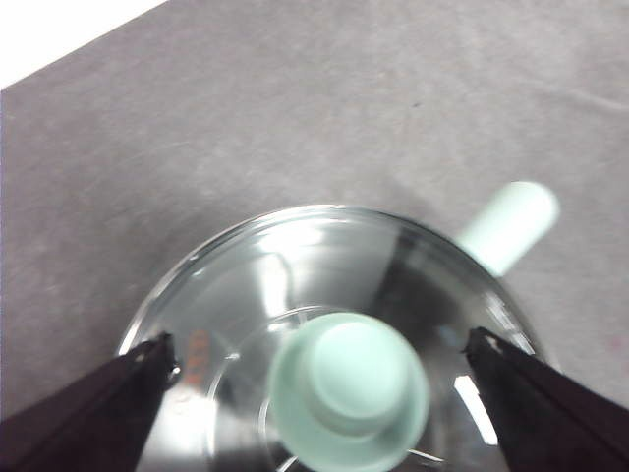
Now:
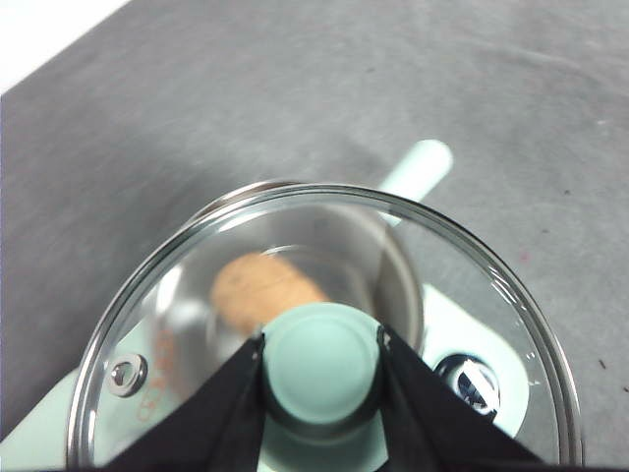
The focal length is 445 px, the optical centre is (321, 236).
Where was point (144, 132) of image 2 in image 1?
[147, 152]
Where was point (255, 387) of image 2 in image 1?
on the gripper
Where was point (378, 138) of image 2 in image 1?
[426, 180]
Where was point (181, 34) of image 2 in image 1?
[202, 51]
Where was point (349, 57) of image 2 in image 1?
[392, 89]
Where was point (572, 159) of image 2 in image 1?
out of view
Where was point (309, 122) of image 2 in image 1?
[343, 156]
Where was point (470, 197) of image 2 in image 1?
[540, 259]
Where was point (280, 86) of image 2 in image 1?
[312, 113]
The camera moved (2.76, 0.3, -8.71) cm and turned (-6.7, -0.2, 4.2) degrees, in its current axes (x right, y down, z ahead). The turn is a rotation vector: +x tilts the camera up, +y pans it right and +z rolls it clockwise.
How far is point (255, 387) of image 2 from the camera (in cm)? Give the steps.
Match in image 1: it moves with the camera, so can't triangulate
Depth ≈ 10.1 cm
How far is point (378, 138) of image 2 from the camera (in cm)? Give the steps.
Match in image 1: (426, 180)
Lens distortion: small
Corrected for the turn = (426, 180) rotated by (6.7, 0.2, -4.2) degrees = (424, 118)
Parallax in x = 424 - 378 = 46 px
Pixels from centre = 424 - 321 = 103 px
Depth = (focal length × move right - pixels from centre × move ahead) / parallax = (445 × 2.76 - 103 × (-8.71)) / 46 = (1228.2 - (-897.13)) / 46 = 2125.33 / 46 = 46.2 cm
